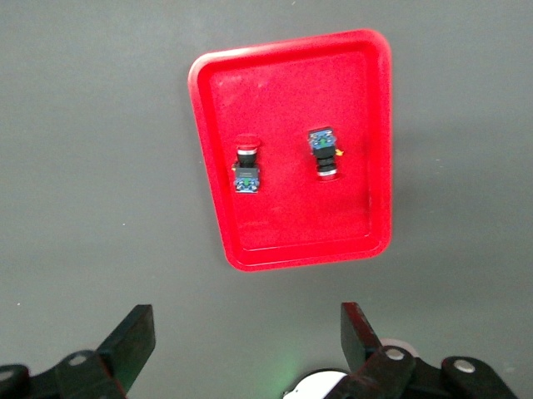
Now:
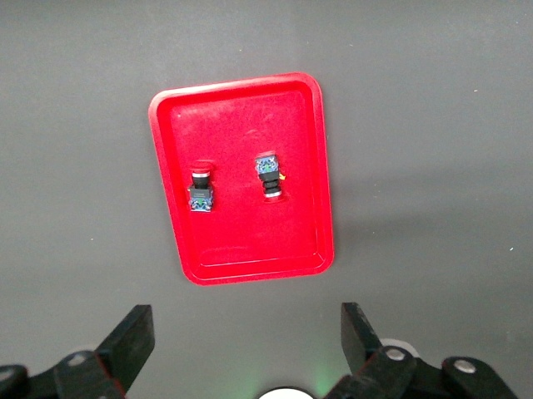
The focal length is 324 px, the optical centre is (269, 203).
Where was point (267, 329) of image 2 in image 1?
[313, 314]
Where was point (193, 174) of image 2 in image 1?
[239, 152]
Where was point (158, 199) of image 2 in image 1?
[197, 179]
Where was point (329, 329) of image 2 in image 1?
[378, 312]
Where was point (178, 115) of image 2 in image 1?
[219, 82]
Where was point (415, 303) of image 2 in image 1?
[473, 285]
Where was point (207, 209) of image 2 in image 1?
[254, 190]
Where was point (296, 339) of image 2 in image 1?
hidden
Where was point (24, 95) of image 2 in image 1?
[40, 62]
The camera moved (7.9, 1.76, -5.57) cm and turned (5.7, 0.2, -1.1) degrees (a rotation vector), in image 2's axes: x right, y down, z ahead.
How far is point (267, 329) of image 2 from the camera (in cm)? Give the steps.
In image 1: (313, 314)
Lens distortion: small
Corrected for the turn = (313, 314) rotated by (-5.7, -0.2, 1.1) degrees = (311, 352)
Shift in x = 311 - 267 = 44 px
Pixels from centre = 311 - 269 = 42 px
Depth = (focal length · move right - pixels from centre · move ahead) / shift = (324 · 7.9 - 42 · (-5.57)) / 44 = (2559.6 - (-233.94)) / 44 = 2793.54 / 44 = 63.5 cm
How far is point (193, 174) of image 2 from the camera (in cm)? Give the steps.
In image 1: (239, 152)
Lens distortion: small
Corrected for the turn = (239, 152) rotated by (-5.7, -0.2, 1.1) degrees = (239, 184)
Shift in x = 239 - 193 = 46 px
Pixels from centre = 239 - 269 = -30 px
Depth = (focal length · move right - pixels from centre · move ahead) / shift = (324 · 7.9 - (-30) · (-5.57)) / 46 = (2559.6 - 167.1) / 46 = 2392.5 / 46 = 52.0 cm
